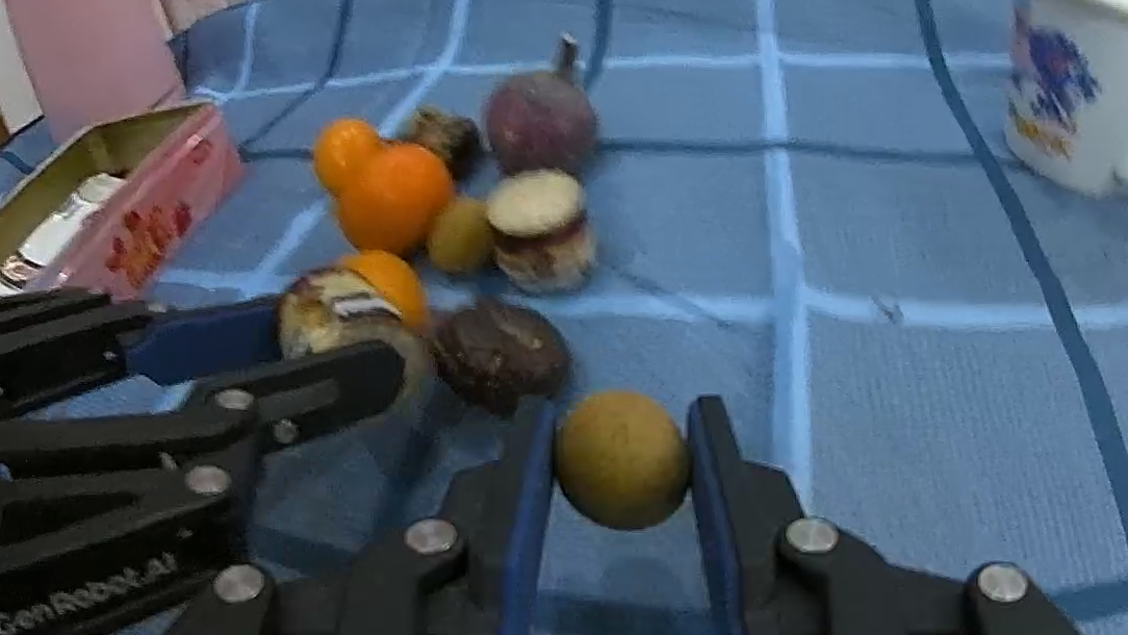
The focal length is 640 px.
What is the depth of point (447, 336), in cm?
16.9
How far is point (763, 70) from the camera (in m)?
0.347
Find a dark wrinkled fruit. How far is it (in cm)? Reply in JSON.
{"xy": [497, 354], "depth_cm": 16.5}
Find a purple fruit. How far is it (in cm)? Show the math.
Location: (538, 119)
Opposite edges: (486, 129), (589, 100)
Span in pixels = sqrt((589 - 486)^2 + (129 - 100)^2) = 107 px
Actual span: about 4.5 cm
Depth = focal length * actual span / span in pixels = 640 * 4.5 / 107 = 26.9 cm
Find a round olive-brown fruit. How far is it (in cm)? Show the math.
Location: (619, 453)
Opposite edges: (622, 390), (622, 529)
Span in pixels = 529 - 390 = 139 px
Actual span: about 2.5 cm
Depth = focal length * actual span / span in pixels = 640 * 2.5 / 139 = 11.5 cm
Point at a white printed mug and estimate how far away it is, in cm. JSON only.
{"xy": [1099, 53], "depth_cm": 19.8}
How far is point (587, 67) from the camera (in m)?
0.379
